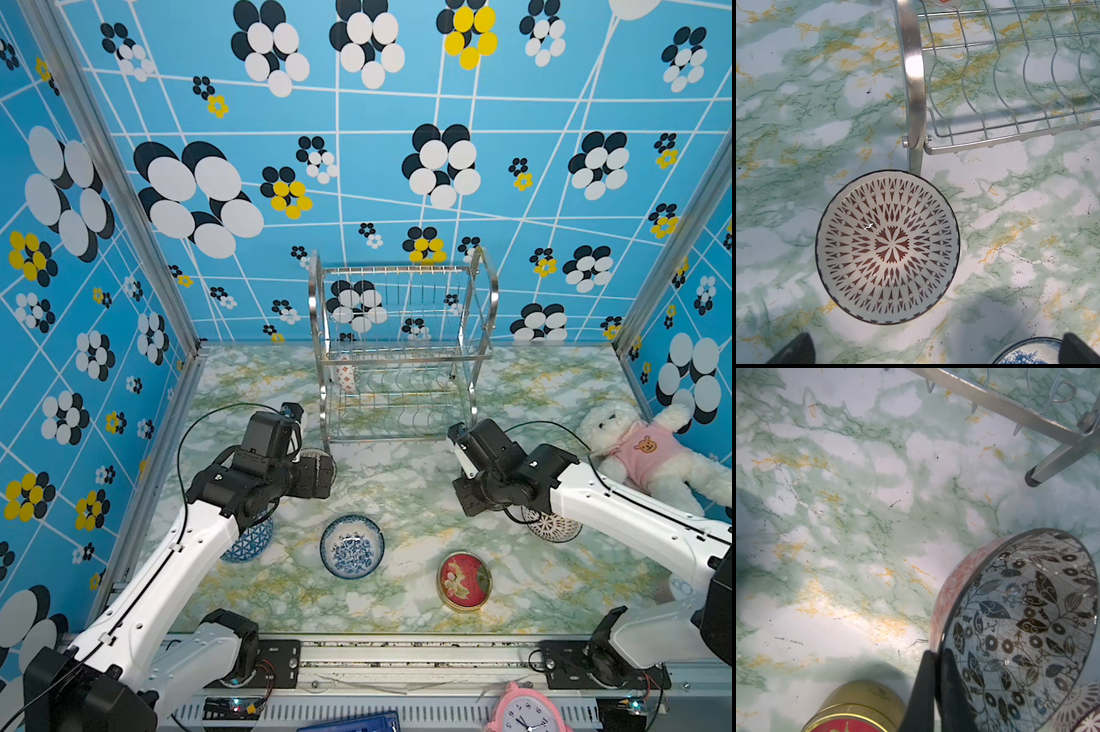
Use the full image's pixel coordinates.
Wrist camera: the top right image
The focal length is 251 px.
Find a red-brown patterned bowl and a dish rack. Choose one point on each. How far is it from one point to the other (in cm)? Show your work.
Red-brown patterned bowl: at (887, 246), depth: about 24.6 cm
Dish rack: at (1027, 71), depth: about 32.6 cm
Offset in the image plane: about 26.0 cm
Depth offset = 32.6 - 24.6 = 8.0 cm
Distance = sqrt(offset in the image plane^2 + depth offset^2) = sqrt(26.0^2 + 8.0^2) = 27.2 cm
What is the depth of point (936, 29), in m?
0.320
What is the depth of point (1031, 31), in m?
0.340
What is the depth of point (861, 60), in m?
0.298
